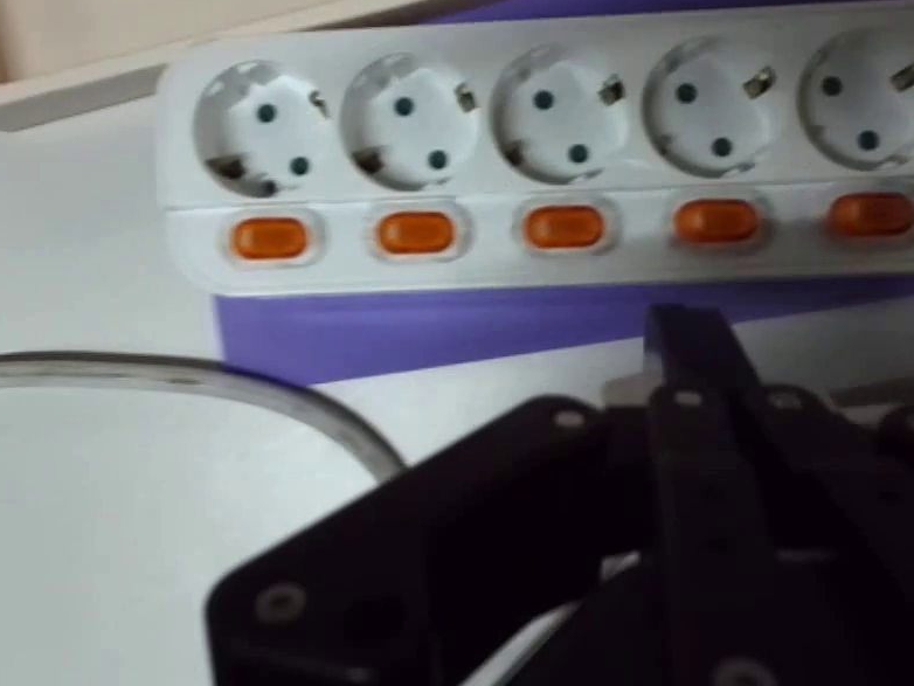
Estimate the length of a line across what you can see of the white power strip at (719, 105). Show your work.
Real span ≈ 7.3 cm
Endpoints: (715, 11), (728, 279)
Span in pixels = √((728 − 715)² + (279 − 11)²) = 268 px
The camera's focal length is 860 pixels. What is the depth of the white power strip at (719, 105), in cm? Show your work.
Depth = focal length × real span ÷ span in pixels = 860 × 7.3 ÷ 268 = 23.4 cm
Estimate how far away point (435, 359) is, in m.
0.28
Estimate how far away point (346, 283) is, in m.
0.24
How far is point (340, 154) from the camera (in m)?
0.24
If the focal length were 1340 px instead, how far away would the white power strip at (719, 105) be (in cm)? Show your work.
Depth = focal length × real span ÷ span in pixels = 1340 × 7.3 ÷ 268 = 36.5 cm
